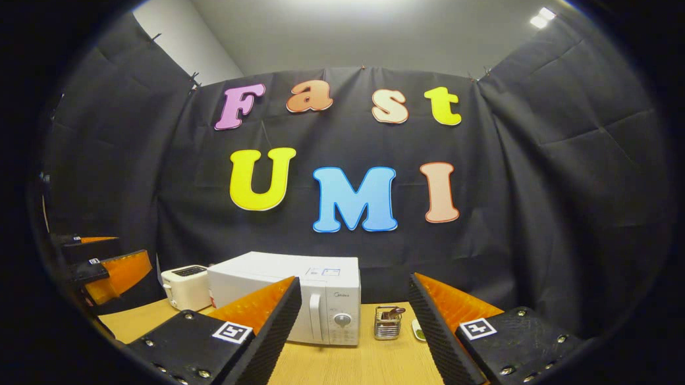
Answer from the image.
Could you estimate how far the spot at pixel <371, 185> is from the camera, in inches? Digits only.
34.8
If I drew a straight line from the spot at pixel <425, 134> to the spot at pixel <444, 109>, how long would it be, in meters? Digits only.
0.231
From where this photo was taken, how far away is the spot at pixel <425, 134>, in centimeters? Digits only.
91.9
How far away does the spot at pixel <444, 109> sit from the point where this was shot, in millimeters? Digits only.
938
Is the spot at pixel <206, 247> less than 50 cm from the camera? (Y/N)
N
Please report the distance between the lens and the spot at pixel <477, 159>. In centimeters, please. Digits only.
87.0
